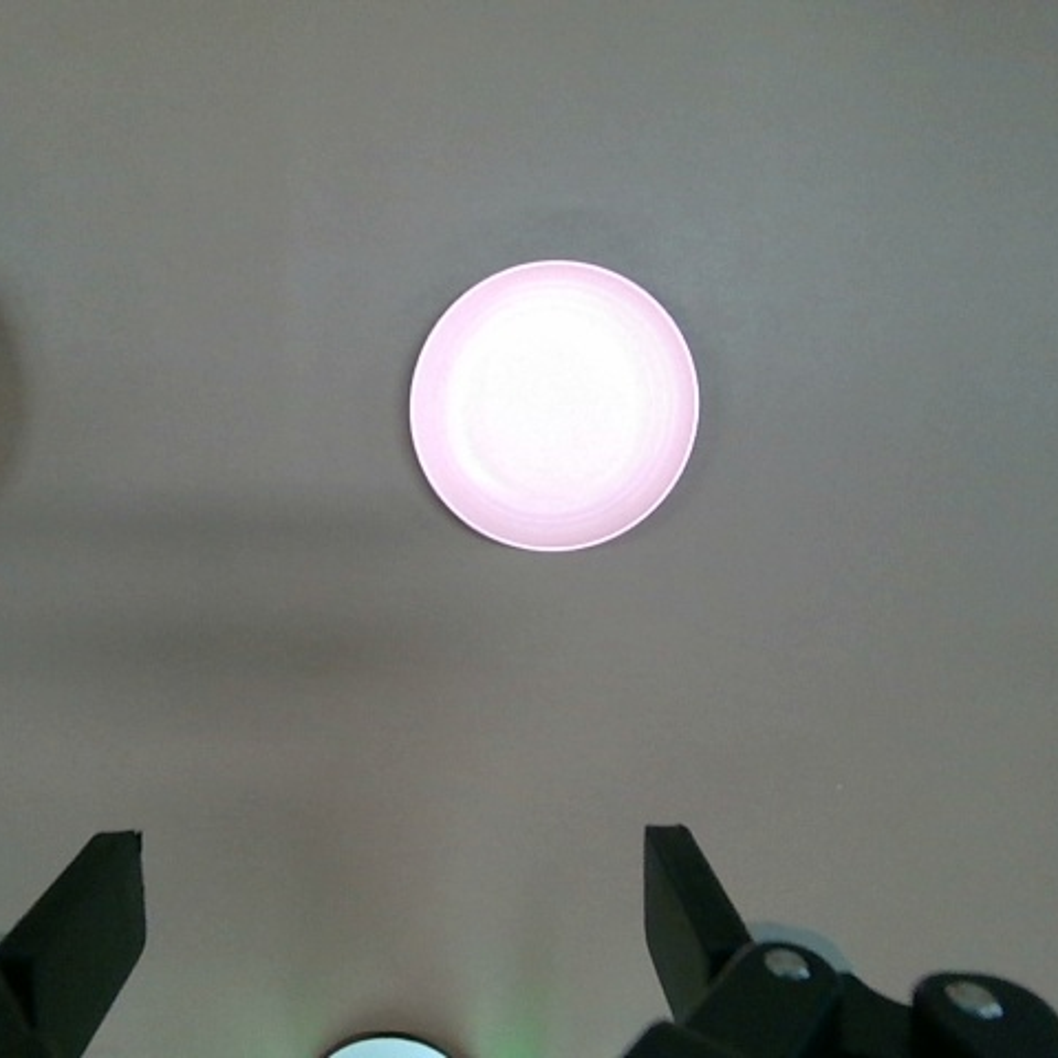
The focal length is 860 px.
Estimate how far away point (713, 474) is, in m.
0.614
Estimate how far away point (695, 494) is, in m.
0.617
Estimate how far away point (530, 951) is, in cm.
68.4
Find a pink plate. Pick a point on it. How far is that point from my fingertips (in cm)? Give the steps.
Where the fingertips would meet: pixel (394, 843), depth ~ 16.4 cm
Pink plate: pixel (552, 404), depth ~ 60.1 cm
Ahead = object depth - fingertip depth = 60.1 - 16.4 = 43.7 cm
Right of the fingertips ~ 8.2 cm
Down from the fingertips ~ -15.0 cm
Distance = sqrt(ahead**2 + right**2 + down**2) = sqrt(43.7**2 + 8.2**2 + (-15.0)**2) = 46.9 cm
